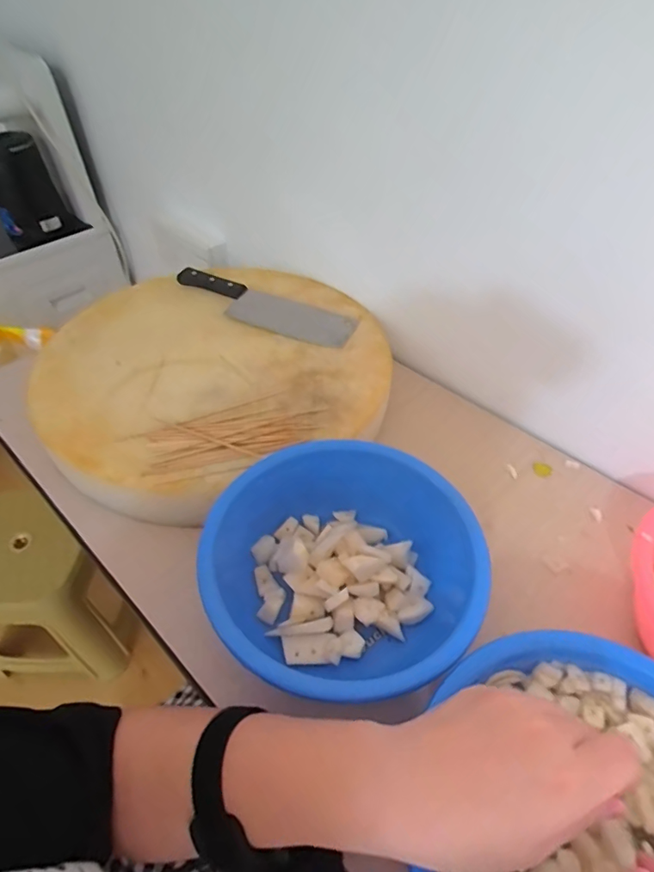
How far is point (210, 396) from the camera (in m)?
0.561
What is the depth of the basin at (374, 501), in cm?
41.3
